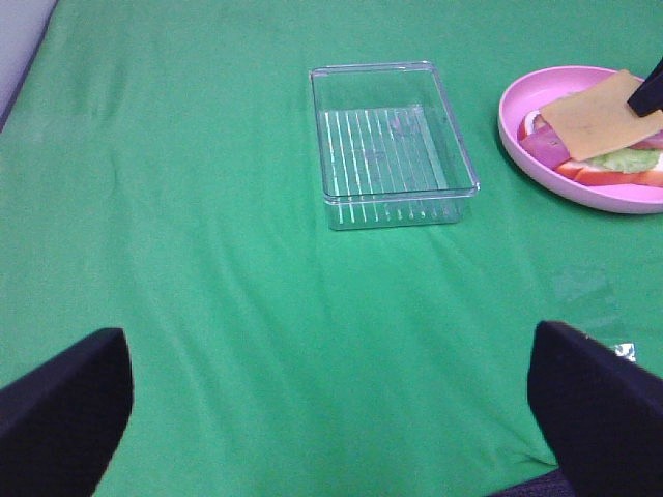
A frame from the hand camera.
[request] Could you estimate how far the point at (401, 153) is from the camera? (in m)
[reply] about 0.530 m
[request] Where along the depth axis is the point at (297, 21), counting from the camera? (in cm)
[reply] about 69.6 cm
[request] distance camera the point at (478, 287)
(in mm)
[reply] about 428 mm
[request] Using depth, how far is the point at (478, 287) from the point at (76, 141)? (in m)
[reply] about 0.425 m
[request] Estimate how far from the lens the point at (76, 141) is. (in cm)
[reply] about 53.6 cm
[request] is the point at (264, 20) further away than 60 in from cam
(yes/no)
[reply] no
